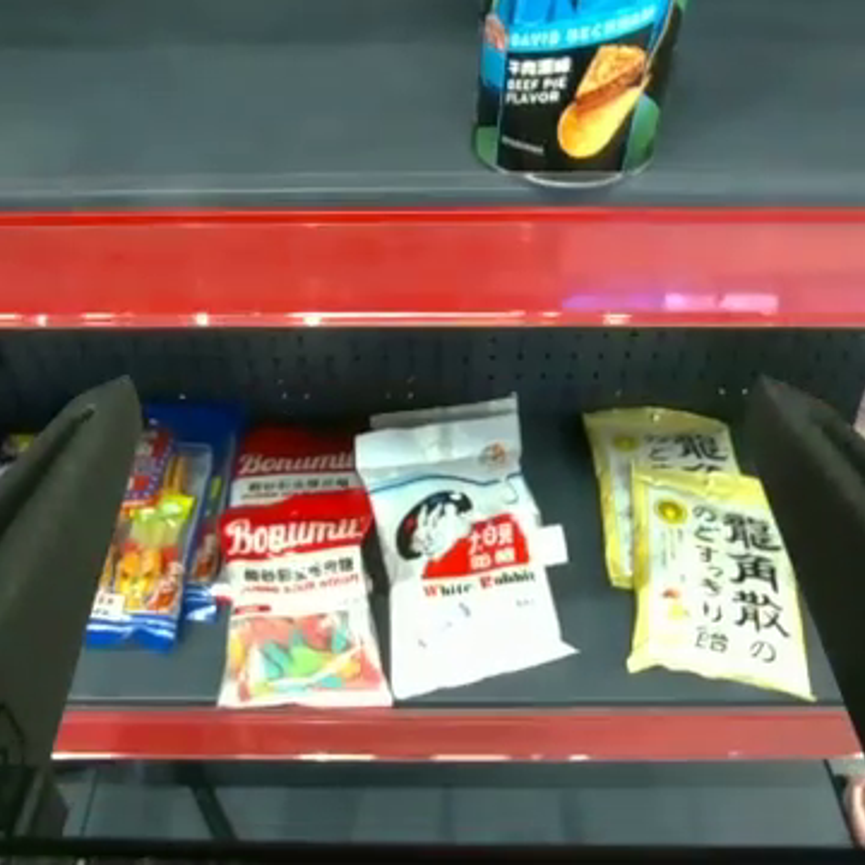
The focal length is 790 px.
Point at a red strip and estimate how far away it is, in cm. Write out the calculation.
Pixel: (380, 265)
Endpoints: (379, 213), (379, 325)
Span in pixels = 325 - 213 = 112 px
Physical span: about 3.8 cm
Distance from the camera = focal length * physical span / span in pixels = 790 * 3.8 / 112 = 26.8 cm
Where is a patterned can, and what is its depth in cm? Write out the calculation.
Pixel: (577, 87)
Endpoints: (480, 80), (664, 98)
Span in pixels = sqrt((664 - 480)^2 + (98 - 80)^2) = 185 px
Physical span: about 6.1 cm
Distance from the camera = focal length * physical span / span in pixels = 790 * 6.1 / 185 = 26.0 cm
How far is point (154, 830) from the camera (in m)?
0.904
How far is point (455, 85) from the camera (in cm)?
33.4
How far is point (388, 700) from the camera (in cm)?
58.4
